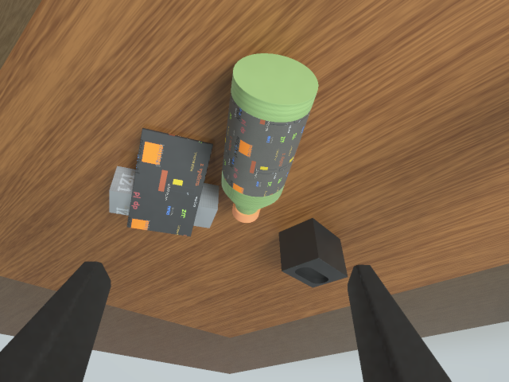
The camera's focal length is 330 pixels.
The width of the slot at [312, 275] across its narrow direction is 25 mm.
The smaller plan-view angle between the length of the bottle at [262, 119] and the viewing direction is 9°.
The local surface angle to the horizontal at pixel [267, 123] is 8°.
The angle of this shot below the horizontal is 38°.
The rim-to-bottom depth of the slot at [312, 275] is 7 mm.
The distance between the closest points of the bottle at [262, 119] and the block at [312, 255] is 92 mm.
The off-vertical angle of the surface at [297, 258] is 0°.
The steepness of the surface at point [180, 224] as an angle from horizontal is 28°.
